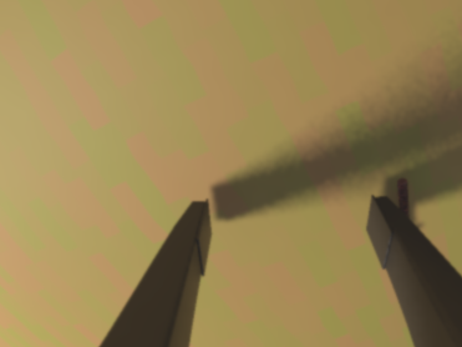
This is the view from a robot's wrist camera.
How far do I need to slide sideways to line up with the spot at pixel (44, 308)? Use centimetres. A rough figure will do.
Left 13 centimetres.
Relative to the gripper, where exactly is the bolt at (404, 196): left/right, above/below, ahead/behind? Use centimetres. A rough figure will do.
Right 4 centimetres, up 1 centimetre, forward 0 centimetres.
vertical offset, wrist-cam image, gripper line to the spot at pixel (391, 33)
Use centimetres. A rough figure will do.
Up 6 centimetres.
